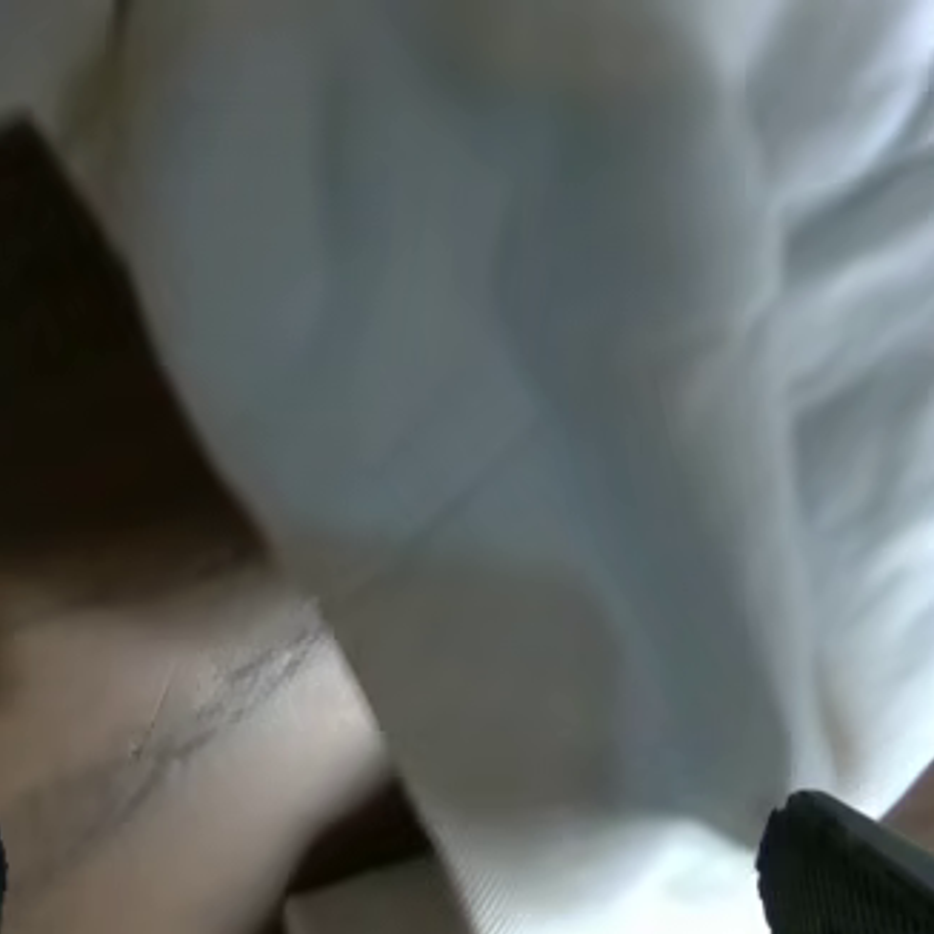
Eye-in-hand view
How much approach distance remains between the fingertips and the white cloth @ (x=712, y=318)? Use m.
approximately 0.031 m

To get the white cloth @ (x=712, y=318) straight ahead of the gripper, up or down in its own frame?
up

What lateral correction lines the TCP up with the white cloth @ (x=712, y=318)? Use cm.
right: 3.7 cm

